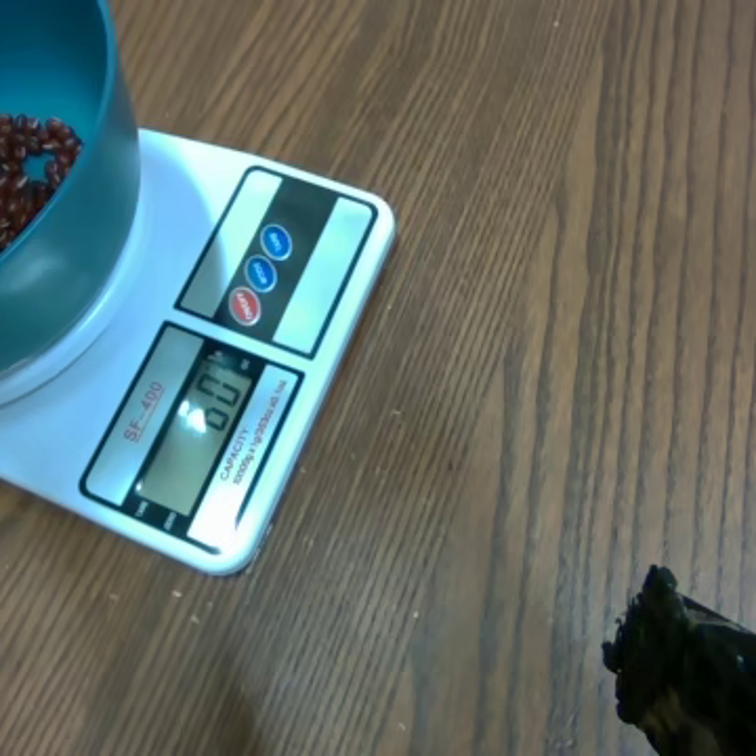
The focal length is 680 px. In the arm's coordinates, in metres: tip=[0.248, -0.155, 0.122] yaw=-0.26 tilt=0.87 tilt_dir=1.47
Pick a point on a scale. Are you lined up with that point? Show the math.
Scale: pixel (267, 316)
Spot straight below the gripper: (384, 649)
Gap right in the image ≈ -0.037 m
Gap up in the image ≈ 0.112 m
Image right, in the arm's axes = (cos(yaw), sin(yaw)) = (cos(-0.26), sin(-0.26)) = (0.966, -0.257)
Image up, in the arm's axes = (-sin(yaw), cos(yaw)) = (0.257, 0.966)
Move = gap right · image right + gap up · image up = -0.037 · (0.966, -0.257) + 0.112 · (0.257, 0.966) = (-0.007, 0.118) m
Goal = tip + move = (0.248, -0.155) + (-0.007, 0.118) = (0.241, -0.037) m
Length of the move = √((-0.007)² + 0.118²) = 0.118 m
Lined up (within 0.02 m)? 0.118 ≥ 0.02, so no
